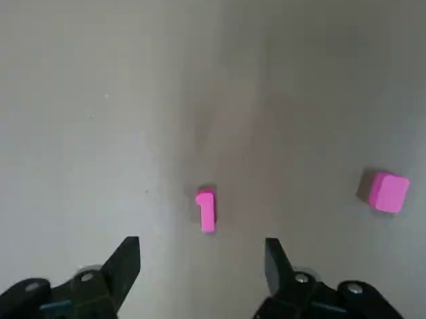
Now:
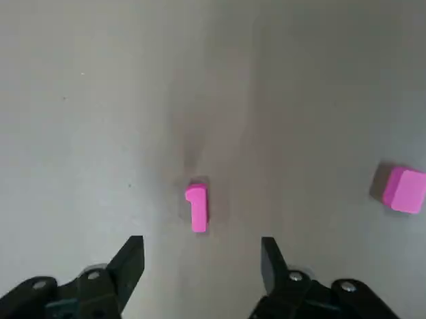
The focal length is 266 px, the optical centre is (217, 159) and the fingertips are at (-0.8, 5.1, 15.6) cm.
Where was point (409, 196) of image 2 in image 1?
[391, 198]
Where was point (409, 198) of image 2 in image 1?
[392, 200]
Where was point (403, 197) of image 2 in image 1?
[386, 199]
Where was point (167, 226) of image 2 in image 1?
[179, 228]
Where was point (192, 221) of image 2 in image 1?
[202, 223]
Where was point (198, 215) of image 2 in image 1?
[206, 217]
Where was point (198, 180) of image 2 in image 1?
[206, 186]
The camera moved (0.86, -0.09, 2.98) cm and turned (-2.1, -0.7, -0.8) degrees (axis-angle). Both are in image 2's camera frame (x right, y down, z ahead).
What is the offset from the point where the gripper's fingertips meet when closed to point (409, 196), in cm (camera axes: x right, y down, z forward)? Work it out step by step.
In image 1: (391, 198)
Lens distortion: small
Corrected for the turn = (391, 198) rotated by (2.1, 0.7, 0.8) degrees = (394, 191)
Shift in x = 394 - 409 = -15 px
Pixels from centre = 394 - 217 = 177 px
Depth = (focal length × move right - pixels from centre × move ahead) / shift = (266 × 0.86 - 177 × 2.98) / (-15) = (228.76 - 527.46) / (-15) = -298.7 / (-15) = 19.9 cm
Right of the camera = (x - centre x) × depth / focal length = (409 - 217) × 19.9 / 266 = 14.4 cm
Down from the camera = (y - centre y) × depth / focal length = (196 - 159) × 19.9 / 266 = 2.8 cm
From the fingertips = (right, down, depth) - fingertips = (14.4, 2.8, 19.9) - (-0.8, 5.1, 15.6) = (15.2, -2.3, 4.3) cm
Would closing now pinch that exact spot? no
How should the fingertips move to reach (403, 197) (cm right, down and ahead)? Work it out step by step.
In image 1: (386, 199)
Lens distortion: small
Corrected for the turn = (386, 199) rotated by (2.1, 0.7, 0.8) degrees = (389, 192)
Shift in x = 389 - 403 = -14 px
Pixels from centre = 389 - 217 = 172 px
Depth = (focal length × move right - pixels from centre × move ahead) / shift = (266 × 0.86 - 172 × 2.98) / (-14) = (228.76 - 512.56) / (-14) = -283.8 / (-14) = 20.3 cm
Right of the camera = (x - centre x) × depth / focal length = (403 - 217) × 20.3 / 266 = 14.2 cm
Down from the camera = (y - centre y) × depth / focal length = (197 - 159) × 20.3 / 266 = 2.9 cm
From the fingertips = (right, down, depth) - fingertips = (14.2, 2.9, 20.3) - (-0.8, 5.1, 15.6) = (15.0, -2.2, 4.7) cm
Would closing now pinch that exact spot? no
